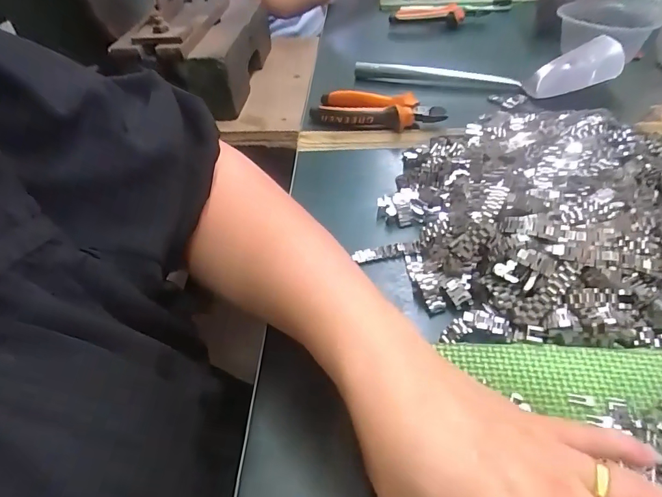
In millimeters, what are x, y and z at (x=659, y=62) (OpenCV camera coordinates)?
(427, -243, 564)

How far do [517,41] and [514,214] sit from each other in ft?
1.759

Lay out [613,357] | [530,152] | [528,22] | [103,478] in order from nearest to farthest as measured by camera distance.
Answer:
1. [103,478]
2. [613,357]
3. [530,152]
4. [528,22]

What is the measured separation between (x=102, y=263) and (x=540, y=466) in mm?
206

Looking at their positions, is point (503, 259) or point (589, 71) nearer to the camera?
point (503, 259)

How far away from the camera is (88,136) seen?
0.204 metres

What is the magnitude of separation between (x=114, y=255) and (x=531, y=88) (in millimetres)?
520

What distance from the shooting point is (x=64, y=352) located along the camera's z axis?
16.1 cm

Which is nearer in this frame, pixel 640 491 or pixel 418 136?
pixel 640 491

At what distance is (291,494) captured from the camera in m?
0.229

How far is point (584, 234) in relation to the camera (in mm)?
296

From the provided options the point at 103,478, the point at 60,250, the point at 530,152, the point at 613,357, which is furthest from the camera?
the point at 530,152

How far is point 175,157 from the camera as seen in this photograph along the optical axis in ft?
0.802

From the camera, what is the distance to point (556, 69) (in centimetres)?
53.4

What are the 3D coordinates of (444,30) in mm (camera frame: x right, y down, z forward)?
(192, -370, 734)

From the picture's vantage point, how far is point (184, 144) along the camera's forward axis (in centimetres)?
25.5

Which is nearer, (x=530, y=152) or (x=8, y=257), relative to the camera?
(x=8, y=257)

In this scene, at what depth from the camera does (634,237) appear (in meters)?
0.308

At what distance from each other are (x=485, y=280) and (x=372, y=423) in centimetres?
16.4

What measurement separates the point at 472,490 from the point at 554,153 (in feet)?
0.965

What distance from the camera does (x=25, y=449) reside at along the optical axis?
0.140 meters

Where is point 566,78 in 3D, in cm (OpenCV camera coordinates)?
(26.9, -19.4, 49.5)

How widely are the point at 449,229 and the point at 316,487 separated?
0.202 meters
